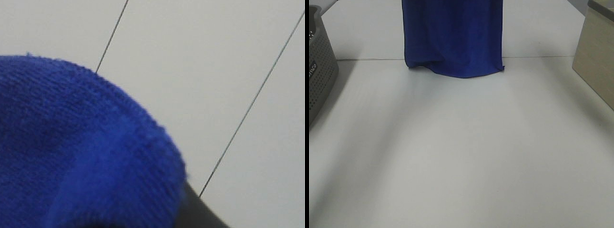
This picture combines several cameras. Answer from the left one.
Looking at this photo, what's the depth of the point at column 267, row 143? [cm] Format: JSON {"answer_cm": 68.2}
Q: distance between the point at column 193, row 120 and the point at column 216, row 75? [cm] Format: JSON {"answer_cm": 11.1}
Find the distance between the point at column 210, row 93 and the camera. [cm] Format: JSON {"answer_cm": 69.9}
